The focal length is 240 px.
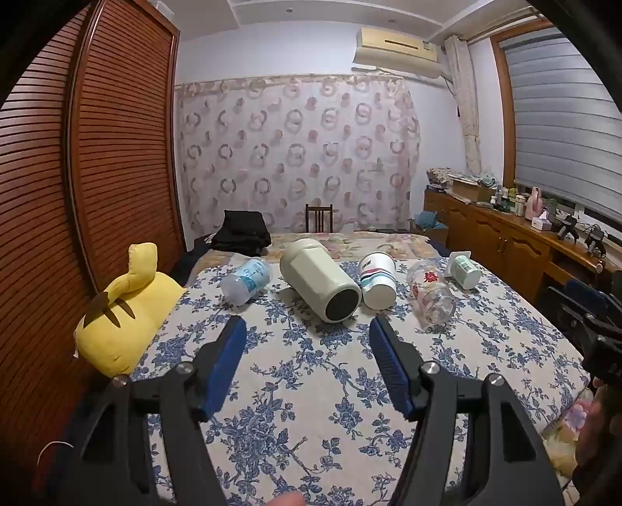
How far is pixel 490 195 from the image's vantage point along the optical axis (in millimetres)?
1427

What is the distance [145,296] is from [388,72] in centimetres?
248.9

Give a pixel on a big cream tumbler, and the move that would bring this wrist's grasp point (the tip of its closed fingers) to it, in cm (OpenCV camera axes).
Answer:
(316,282), offset (1.0, -0.2, 19.4)

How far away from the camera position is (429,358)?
0.837ft

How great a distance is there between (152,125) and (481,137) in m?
2.491

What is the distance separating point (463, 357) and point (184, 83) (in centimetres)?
261.7

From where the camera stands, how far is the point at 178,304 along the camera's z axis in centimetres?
36.8

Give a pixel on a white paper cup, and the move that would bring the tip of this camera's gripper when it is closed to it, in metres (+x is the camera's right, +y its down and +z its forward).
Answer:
(376, 282), offset (0.099, 0.001, 0.212)

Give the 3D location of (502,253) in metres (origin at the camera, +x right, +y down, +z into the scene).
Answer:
(1.240, -0.035, 1.162)

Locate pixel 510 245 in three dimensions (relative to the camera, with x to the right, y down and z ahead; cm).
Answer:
(124.8, -8.0, 109.5)

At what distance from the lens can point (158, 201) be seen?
3.200 ft

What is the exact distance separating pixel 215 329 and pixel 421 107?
2.494m

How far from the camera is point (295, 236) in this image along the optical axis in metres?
1.540

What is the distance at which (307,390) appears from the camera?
22.8 cm

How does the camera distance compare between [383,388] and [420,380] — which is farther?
[383,388]

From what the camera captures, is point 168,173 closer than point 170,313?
No

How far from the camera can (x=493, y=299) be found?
35.4 cm

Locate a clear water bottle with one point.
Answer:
(247, 281)

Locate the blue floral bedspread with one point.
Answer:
(311, 389)

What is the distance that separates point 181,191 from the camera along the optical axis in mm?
1986

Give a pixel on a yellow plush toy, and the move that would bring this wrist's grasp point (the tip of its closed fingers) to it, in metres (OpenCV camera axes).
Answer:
(124, 311), offset (-0.480, 0.103, 0.341)

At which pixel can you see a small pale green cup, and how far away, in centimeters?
[464,271], 38.7 centimeters

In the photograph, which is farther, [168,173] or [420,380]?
[168,173]
